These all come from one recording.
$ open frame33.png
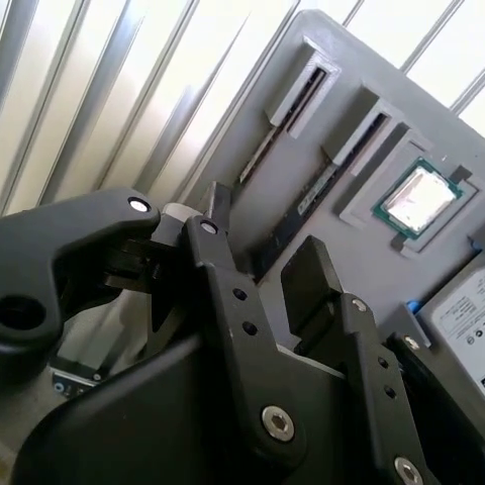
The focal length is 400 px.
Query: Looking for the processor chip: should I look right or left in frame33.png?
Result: right
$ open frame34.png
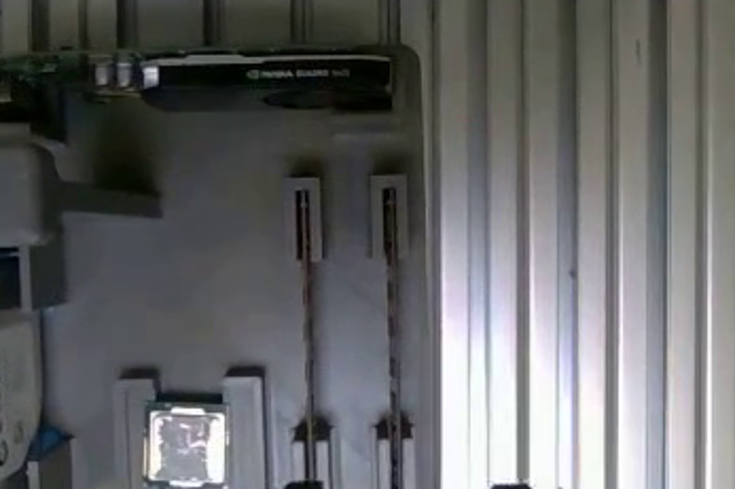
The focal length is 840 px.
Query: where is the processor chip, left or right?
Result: left
